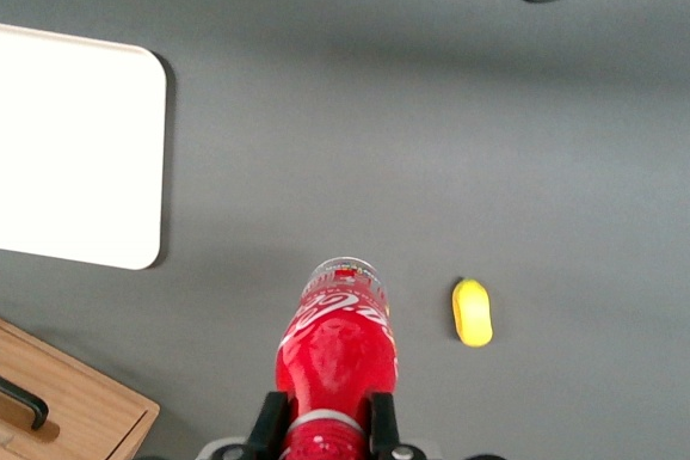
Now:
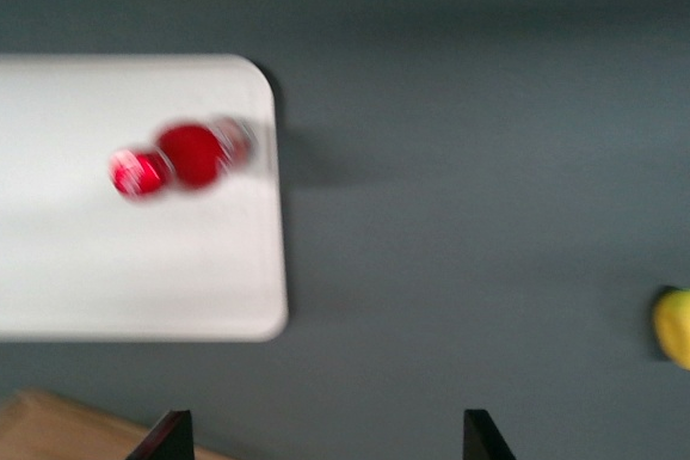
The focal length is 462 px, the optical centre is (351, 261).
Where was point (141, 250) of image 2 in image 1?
[52, 185]
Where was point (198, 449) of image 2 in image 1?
[77, 361]
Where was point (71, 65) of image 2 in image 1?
[16, 32]
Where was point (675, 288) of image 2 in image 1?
[466, 281]
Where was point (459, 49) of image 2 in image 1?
[309, 70]
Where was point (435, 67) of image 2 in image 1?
[290, 81]
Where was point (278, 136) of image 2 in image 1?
[168, 115]
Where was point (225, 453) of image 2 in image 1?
[99, 368]
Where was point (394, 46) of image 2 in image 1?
[262, 60]
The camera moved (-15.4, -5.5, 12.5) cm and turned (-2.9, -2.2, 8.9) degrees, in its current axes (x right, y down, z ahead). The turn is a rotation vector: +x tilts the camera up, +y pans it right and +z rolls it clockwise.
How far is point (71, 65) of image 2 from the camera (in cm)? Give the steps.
Match in image 1: (16, 32)
Lens distortion: small
With the camera's turn undone = (16, 32) rotated by (2.9, 2.2, -8.9) degrees = (2, 63)
Parallax in x = 2 - 71 = -69 px
Pixels from centre = 2 - 351 = -349 px
Depth = (focal length × move right - pixels from centre × move ahead) / parallax = (462 × (-15.4) - (-349) × 12.5) / (-69) = (-7114.8 - (-4362.5)) / (-69) = -2752.3 / (-69) = 39.9 cm
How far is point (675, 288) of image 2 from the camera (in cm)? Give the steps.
Match in image 1: (466, 281)
Lens distortion: small
With the camera's turn undone = (466, 281) rotated by (2.9, 2.2, -8.9) degrees = (485, 238)
Parallax in x = 485 - 675 = -190 px
Pixels from centre = 485 - 351 = 134 px
Depth = (focal length × move right - pixels from centre × move ahead) / parallax = (462 × (-15.4) - 134 × 12.5) / (-190) = (-7114.8 - 1675) / (-190) = -8789.8 / (-190) = 46.3 cm
